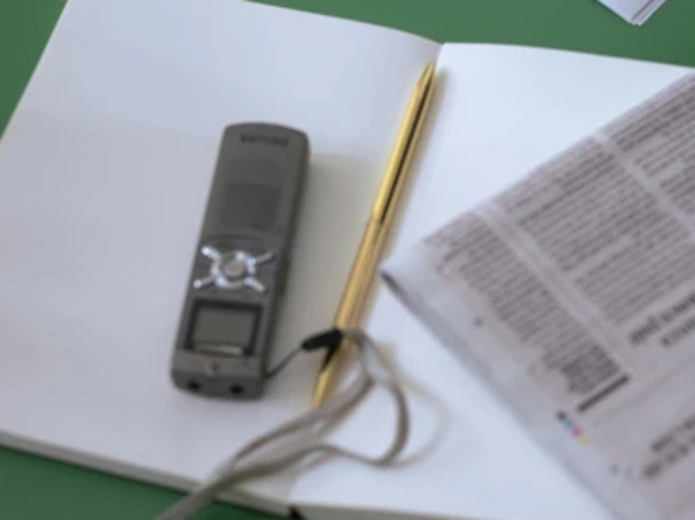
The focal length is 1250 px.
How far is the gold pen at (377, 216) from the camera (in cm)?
67.0
